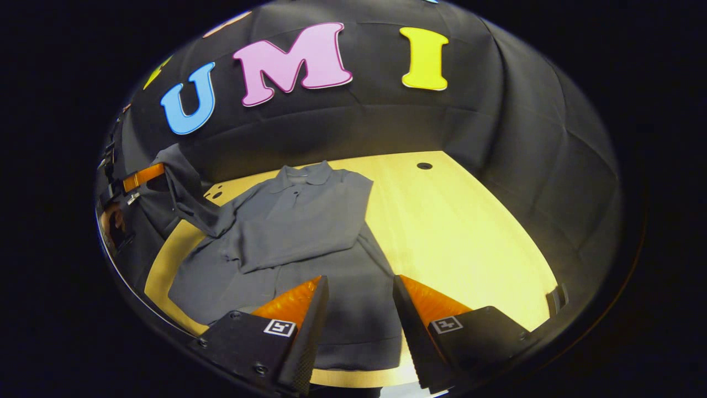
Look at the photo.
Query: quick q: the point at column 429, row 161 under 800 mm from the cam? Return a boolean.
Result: True
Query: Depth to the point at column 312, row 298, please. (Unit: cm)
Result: 10.4 cm.
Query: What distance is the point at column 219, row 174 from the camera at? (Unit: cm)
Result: 63.6 cm.
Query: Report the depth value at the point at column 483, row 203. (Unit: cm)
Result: 35.1 cm.
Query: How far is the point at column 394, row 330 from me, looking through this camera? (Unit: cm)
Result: 17.5 cm.
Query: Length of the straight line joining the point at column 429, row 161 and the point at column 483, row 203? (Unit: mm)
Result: 282 mm.
